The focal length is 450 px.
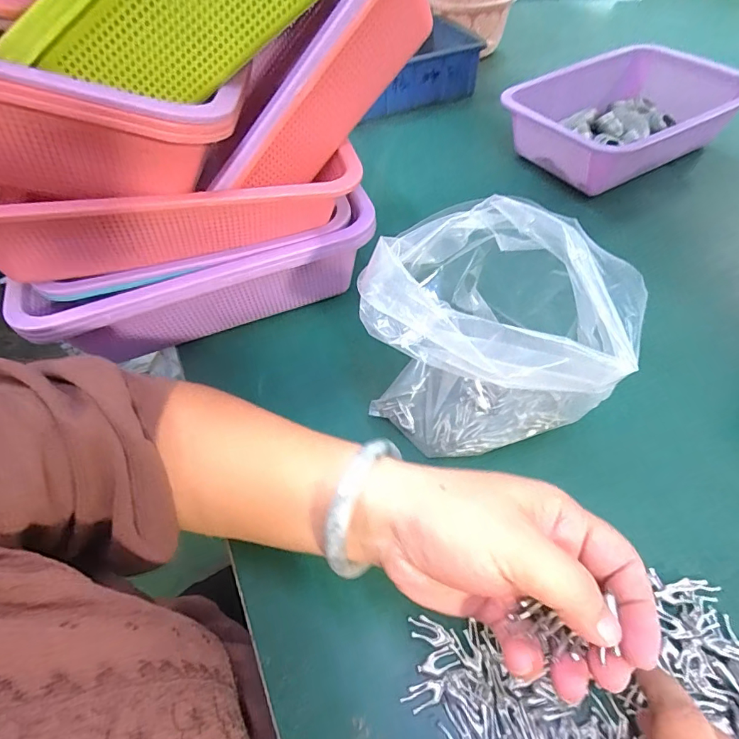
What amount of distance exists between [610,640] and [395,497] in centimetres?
9.7

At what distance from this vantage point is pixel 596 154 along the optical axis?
0.483 metres

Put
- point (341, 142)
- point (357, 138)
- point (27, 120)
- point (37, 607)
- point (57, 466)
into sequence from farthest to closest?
point (357, 138) > point (341, 142) > point (27, 120) > point (57, 466) > point (37, 607)

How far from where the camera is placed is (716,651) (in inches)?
9.81

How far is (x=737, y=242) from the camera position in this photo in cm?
47.4

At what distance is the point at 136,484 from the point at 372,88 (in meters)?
0.330

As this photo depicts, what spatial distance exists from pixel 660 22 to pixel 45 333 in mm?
1223

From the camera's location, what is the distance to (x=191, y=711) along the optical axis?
7.46 inches

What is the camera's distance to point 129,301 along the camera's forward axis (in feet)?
1.101

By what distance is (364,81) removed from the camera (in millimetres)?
338

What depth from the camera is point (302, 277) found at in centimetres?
39.4

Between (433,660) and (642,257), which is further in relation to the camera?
(642,257)

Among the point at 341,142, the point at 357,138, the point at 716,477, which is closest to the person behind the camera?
the point at 716,477

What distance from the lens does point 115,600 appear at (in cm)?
21.1

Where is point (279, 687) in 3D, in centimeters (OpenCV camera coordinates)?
(-5.1, 18.2, 25.6)

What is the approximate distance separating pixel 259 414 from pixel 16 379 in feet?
0.411

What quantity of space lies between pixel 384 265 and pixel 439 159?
0.440 meters

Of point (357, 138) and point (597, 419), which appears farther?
point (357, 138)

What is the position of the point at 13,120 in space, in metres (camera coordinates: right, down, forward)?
(-0.197, -0.138, 0.246)

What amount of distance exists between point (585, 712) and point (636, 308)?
0.714ft

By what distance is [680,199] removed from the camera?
0.524 m

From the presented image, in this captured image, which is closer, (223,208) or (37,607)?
(37,607)

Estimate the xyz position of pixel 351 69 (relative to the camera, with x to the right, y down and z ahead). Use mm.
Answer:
(-13, -215, 319)
